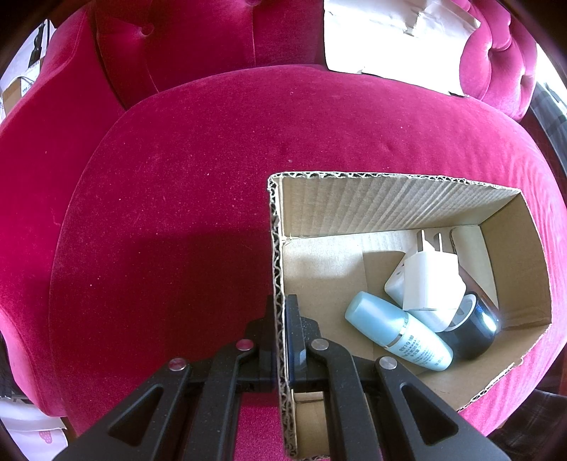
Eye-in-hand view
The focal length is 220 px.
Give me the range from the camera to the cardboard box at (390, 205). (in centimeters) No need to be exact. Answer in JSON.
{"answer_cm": 11}
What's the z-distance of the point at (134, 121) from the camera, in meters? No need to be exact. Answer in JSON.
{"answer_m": 0.23}
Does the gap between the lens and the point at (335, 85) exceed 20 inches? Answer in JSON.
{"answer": false}
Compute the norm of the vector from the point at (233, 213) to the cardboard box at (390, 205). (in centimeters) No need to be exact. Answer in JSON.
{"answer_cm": 11}
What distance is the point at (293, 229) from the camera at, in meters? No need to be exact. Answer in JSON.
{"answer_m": 0.14}
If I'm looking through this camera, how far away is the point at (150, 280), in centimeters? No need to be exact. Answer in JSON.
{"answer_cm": 14}
